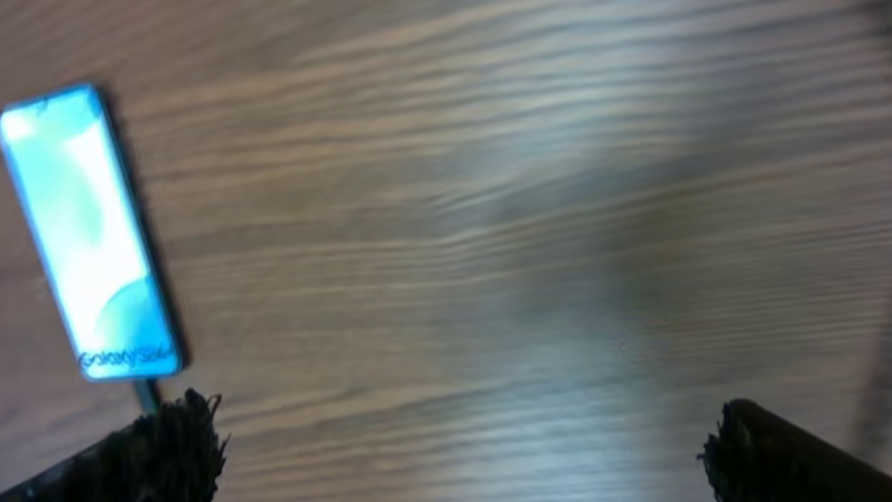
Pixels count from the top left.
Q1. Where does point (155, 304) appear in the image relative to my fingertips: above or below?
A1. above

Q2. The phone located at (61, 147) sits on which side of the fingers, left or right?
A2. left

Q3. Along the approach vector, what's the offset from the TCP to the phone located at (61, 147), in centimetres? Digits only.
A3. 18.4

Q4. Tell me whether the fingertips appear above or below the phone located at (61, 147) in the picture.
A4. below

